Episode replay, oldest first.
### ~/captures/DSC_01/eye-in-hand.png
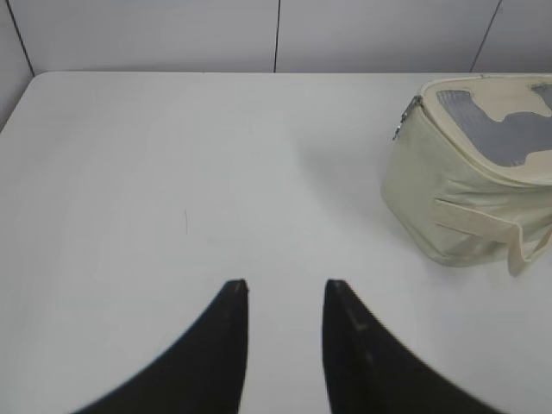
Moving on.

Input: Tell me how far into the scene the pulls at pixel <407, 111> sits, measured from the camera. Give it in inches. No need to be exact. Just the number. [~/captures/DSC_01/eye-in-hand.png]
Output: 17
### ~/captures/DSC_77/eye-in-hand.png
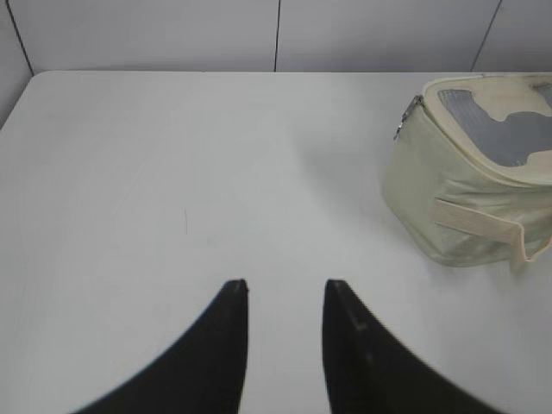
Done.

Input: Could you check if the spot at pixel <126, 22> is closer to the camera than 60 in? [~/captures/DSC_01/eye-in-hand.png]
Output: yes
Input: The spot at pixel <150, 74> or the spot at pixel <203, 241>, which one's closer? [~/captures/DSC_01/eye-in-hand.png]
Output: spot at pixel <203, 241>
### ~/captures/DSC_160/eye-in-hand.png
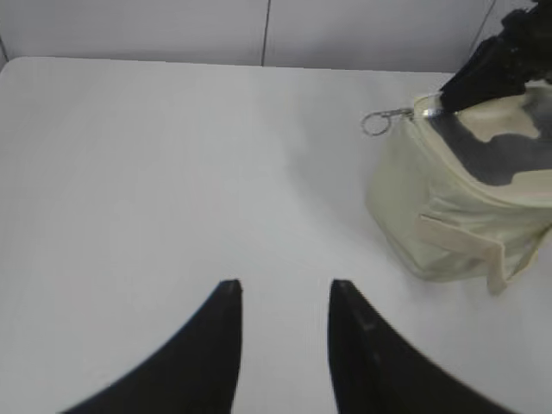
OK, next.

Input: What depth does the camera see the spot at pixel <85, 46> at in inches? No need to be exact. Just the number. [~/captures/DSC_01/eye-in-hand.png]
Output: 25
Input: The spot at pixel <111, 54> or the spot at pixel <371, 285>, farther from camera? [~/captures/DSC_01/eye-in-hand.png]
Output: spot at pixel <111, 54>
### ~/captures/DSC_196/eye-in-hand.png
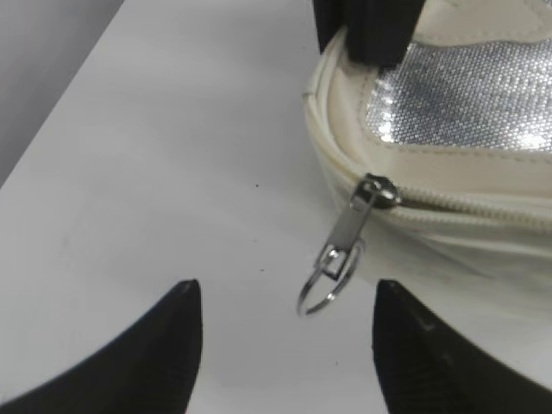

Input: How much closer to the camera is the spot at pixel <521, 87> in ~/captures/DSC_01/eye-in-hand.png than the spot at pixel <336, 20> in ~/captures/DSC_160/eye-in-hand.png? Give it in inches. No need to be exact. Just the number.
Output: 9
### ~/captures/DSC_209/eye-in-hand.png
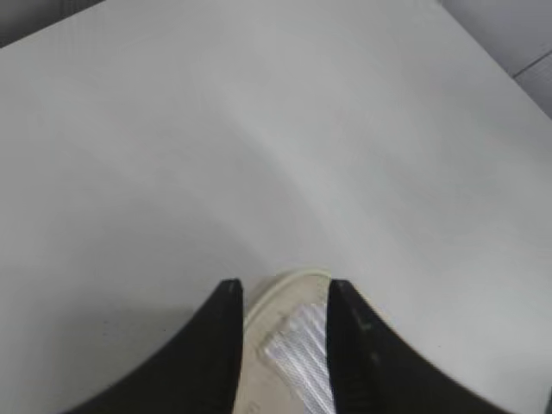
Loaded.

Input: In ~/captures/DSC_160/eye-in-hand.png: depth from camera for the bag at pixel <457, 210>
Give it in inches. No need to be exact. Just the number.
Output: 14
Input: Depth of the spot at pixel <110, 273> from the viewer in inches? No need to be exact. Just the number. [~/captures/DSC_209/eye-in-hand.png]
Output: 12
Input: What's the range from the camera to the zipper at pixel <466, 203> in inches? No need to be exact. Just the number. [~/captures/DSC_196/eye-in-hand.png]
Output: 4
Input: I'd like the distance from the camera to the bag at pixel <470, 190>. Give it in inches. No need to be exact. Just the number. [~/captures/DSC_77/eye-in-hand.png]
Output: 14
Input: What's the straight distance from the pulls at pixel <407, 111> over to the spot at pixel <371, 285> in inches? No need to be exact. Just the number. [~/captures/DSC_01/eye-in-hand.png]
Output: 7
